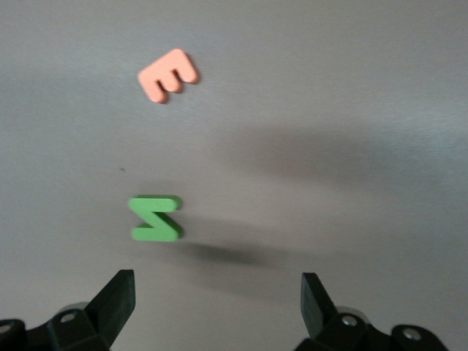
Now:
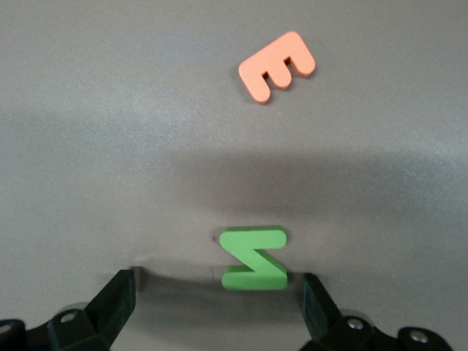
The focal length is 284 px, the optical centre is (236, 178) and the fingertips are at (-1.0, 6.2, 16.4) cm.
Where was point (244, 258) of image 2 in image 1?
[145, 218]
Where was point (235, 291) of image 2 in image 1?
[140, 241]
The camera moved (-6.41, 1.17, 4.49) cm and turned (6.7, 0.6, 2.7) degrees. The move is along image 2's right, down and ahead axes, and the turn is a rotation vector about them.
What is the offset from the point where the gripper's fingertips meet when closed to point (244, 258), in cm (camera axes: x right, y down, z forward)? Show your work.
Same point in image 1: (145, 218)
Lens distortion: small
Without the rotation = (145, 218) rotated by (-6.7, -0.6, -2.7) degrees = (142, 257)
Shift in x = 142 − 244 = -102 px
Pixels from centre = 142 − 236 = -94 px
Depth = (focal length × move right − pixels from centre × move ahead) / shift = (284 × (-6.41) − (-94) × 4.49) / (-102) = (-1820.44 − (-422.06)) / (-102) = -1398.38 / (-102) = 13.7 cm
Right of the camera = (x − centre x) × depth / focal length = (244 − 236) × 13.7 / 284 = 0.4 cm
Down from the camera = (y − centre y) × depth / focal length = (258 − 178) × 13.7 / 284 = 3.9 cm
From the fingertips = (right, down, depth) − fingertips = (0.4, 3.9, 13.7) − (-1.0, 6.2, 16.4) = (1.4, -2.3, -2.7) cm
Would closing now pinch that exact spot? no
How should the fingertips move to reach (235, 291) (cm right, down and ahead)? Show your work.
Same point in image 1: (140, 241)
Lens distortion: small
Without the rotation = (140, 241) rotated by (-6.7, -0.6, -2.7) degrees = (137, 282)
Shift in x = 137 − 235 = -98 px
Pixels from centre = 137 − 236 = -99 px
Depth = (focal length × move right − pixels from centre × move ahead) / shift = (284 × (-6.41) − (-99) × 4.49) / (-98) = (-1820.44 − (-444.51)) / (-98) = -1375.93 / (-98) = 14.0 cm
Right of the camera = (x − centre x) × depth / focal length = (235 − 236) × 14.0 / 284 = 0.0 cm
Down from the camera = (y − centre y) × depth / focal length = (291 − 178) × 14.0 / 284 = 5.6 cm
From the fingertips = (right, down, depth) − fingertips = (0.0, 5.6, 14.0) − (-1.0, 6.2, 16.4) = (1.0, -0.6, -2.4) cm
Would closing now pinch that exact spot? yes
